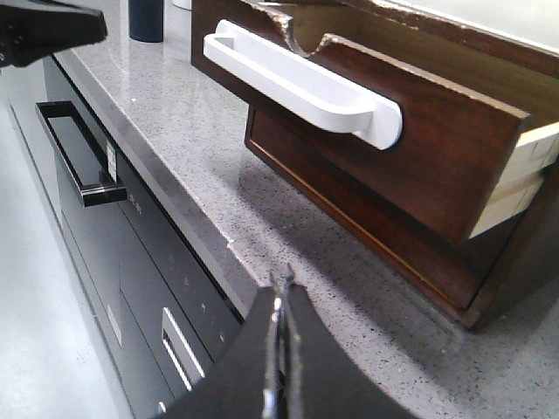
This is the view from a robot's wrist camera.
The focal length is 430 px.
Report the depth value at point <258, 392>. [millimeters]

68 mm from the camera.

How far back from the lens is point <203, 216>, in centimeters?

Looks like 42.5 cm.

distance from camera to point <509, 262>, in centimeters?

Around 30.1 cm.

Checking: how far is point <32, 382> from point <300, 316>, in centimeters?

Somewhere around 127.2 cm.

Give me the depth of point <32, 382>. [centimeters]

About 110.0 cm from the camera.

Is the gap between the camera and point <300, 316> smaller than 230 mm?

Yes

